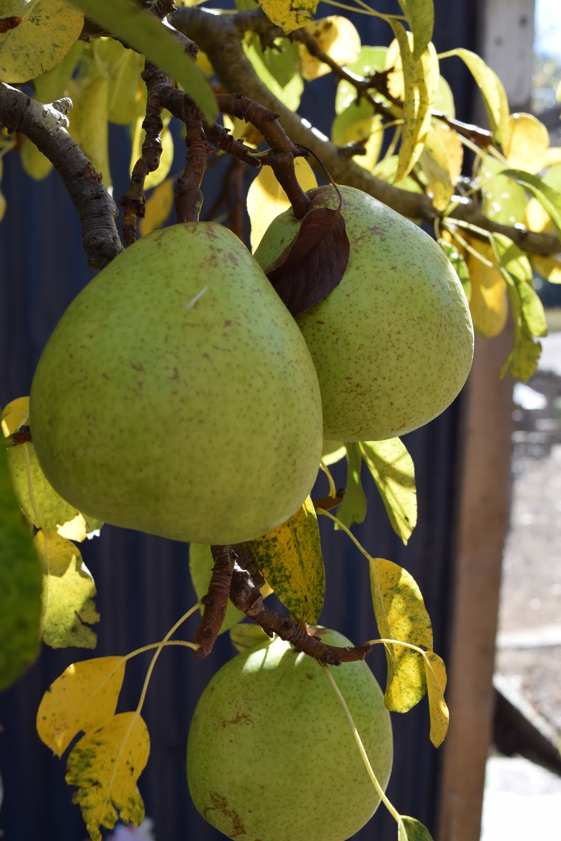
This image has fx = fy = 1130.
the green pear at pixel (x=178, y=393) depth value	33.1 centimeters
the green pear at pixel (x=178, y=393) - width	9.6 centimeters
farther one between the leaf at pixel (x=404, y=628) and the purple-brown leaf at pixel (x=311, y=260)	The leaf
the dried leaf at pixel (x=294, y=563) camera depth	42.7 centimeters
